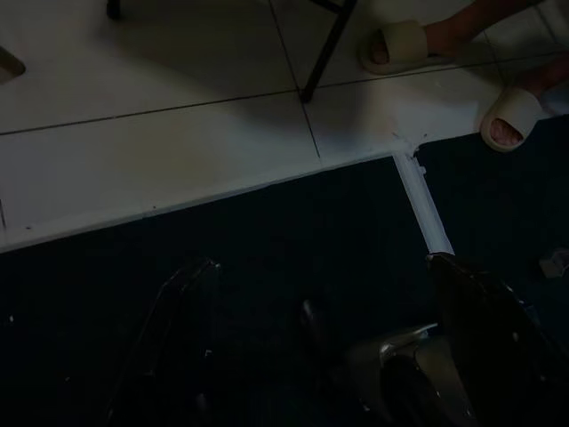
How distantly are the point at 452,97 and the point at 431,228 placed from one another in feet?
1.178

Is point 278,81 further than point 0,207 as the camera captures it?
Yes

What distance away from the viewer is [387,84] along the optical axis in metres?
0.899

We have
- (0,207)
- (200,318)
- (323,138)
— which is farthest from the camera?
(323,138)

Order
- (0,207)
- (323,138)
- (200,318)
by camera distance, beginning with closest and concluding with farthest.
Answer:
(200,318)
(0,207)
(323,138)

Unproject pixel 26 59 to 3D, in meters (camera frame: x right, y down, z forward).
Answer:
(-0.506, -0.296, 0.699)

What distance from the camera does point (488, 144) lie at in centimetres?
92.8

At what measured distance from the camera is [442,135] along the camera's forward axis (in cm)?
90.9

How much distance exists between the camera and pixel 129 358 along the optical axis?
0.219 feet

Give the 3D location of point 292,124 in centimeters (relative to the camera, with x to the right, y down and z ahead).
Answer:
(0.8, -19.6, 81.4)

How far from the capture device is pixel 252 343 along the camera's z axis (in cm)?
67.5

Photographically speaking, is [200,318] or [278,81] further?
[278,81]

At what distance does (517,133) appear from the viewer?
90.8 cm

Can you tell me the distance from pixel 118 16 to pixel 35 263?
1.790 ft

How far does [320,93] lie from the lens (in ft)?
2.786

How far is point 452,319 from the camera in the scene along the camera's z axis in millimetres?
94

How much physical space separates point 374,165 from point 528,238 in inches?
17.56

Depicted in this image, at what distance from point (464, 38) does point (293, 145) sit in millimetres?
474

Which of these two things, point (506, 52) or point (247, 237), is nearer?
point (247, 237)

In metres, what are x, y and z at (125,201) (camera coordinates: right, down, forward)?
(-0.304, -0.021, 0.678)

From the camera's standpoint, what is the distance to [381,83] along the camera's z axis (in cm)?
89.6

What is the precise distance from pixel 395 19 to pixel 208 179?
2.110ft

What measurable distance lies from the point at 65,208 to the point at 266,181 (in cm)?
37.6
